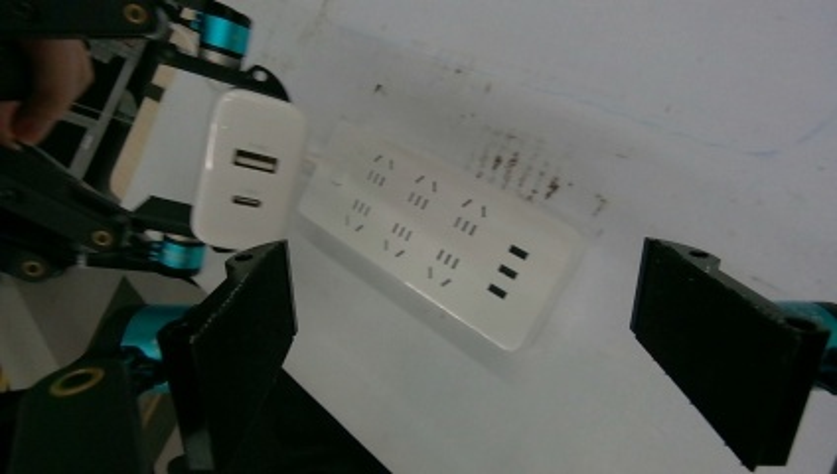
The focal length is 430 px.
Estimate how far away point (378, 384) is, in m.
0.327
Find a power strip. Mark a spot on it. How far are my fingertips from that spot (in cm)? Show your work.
Where the fingertips would meet: at (451, 269), depth ≈ 11.2 cm
Power strip: at (466, 241), depth ≈ 28.2 cm
Forward = object depth − fingertip depth = 28.2 − 11.2 = 17.0 cm
Right of the fingertips ≈ 2.4 cm
Down from the fingertips ≈ -0.6 cm
Total distance = √(forward² + right² + down²) = √(17.0² + 2.4² + (-0.6)²) = 17.2 cm
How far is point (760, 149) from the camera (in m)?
0.241
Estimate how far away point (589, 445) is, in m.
0.257
